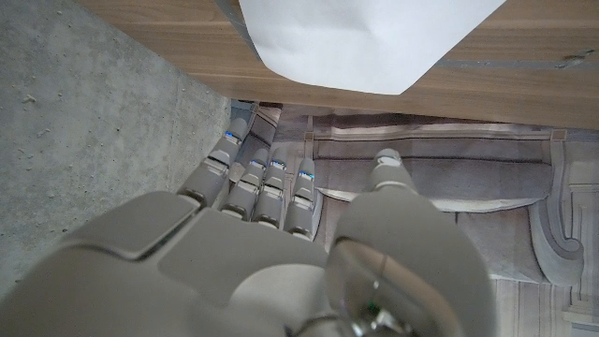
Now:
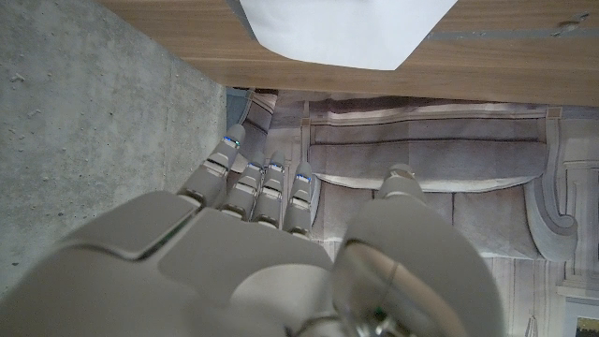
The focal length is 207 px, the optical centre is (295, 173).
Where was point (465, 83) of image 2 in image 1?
[469, 105]
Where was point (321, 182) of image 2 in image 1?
[323, 196]
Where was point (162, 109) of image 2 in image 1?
[167, 124]
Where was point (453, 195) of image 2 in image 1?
[456, 214]
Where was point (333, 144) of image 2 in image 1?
[336, 159]
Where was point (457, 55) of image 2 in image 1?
[461, 81]
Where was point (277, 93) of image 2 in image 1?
[281, 107]
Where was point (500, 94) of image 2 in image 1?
[504, 115]
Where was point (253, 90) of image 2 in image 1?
[257, 103]
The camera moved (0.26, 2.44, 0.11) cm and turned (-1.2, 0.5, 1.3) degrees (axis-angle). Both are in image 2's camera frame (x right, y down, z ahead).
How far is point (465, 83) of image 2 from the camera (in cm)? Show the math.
In image 1: (469, 105)
Lens distortion: small, but non-square pixels can throw off triangulation
Depth ≈ 42.9 cm
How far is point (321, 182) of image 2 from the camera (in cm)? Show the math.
In image 1: (323, 196)
Lens distortion: small
Corrected for the turn = (323, 196) rotated by (1.2, -0.5, -1.3) degrees = (322, 191)
Shift in y = 191 - 182 = 9 px, too small to triangulate
Depth ≈ 60.2 cm
